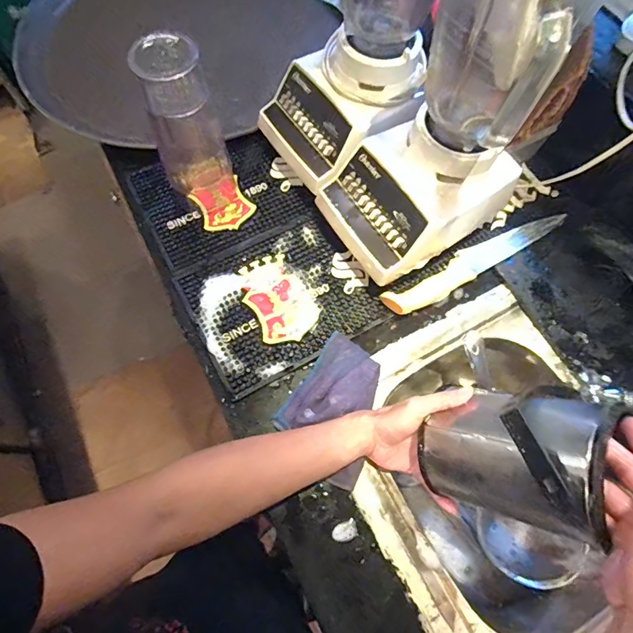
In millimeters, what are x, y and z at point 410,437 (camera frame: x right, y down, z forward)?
(107, 138, 469)

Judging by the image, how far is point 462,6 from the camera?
342 mm

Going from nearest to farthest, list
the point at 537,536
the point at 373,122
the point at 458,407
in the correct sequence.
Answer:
the point at 458,407, the point at 373,122, the point at 537,536

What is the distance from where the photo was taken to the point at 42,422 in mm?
1466

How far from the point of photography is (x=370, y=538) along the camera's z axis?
1.500 feet

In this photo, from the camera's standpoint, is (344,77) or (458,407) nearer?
(458,407)

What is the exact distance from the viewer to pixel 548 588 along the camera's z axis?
0.511 m

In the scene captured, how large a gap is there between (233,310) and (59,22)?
2.661ft

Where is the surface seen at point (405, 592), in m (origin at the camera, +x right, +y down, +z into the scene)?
(0.095, 0.296, 0.441)

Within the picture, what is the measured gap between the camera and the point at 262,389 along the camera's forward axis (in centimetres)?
50.9

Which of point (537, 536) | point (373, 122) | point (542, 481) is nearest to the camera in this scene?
point (542, 481)

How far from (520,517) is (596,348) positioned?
0.890ft

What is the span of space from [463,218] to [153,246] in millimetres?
419

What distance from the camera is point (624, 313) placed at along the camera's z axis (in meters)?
0.561

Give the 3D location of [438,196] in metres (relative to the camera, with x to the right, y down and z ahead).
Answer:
(0.142, -0.139, 0.480)

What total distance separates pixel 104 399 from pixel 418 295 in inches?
56.84

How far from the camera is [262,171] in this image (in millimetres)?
625

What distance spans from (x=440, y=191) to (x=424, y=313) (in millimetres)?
161

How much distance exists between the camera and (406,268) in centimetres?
52.0

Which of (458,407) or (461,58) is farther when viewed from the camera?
(458,407)

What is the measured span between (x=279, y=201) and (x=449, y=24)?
314 millimetres

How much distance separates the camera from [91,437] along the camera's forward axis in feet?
5.172
